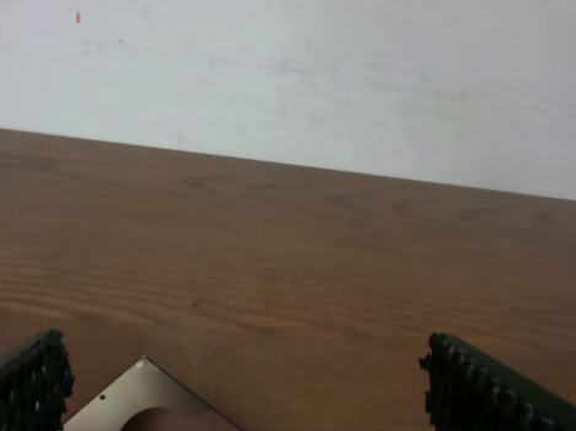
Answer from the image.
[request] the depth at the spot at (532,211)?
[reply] 66.5 centimetres or so.
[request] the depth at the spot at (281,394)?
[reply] 27.9 centimetres or so.
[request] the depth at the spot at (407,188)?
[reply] 65.0 centimetres or so.
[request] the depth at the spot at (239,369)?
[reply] 28.9 centimetres or so.
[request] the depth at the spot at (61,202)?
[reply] 42.3 centimetres or so.
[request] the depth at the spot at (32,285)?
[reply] 31.4 centimetres or so.
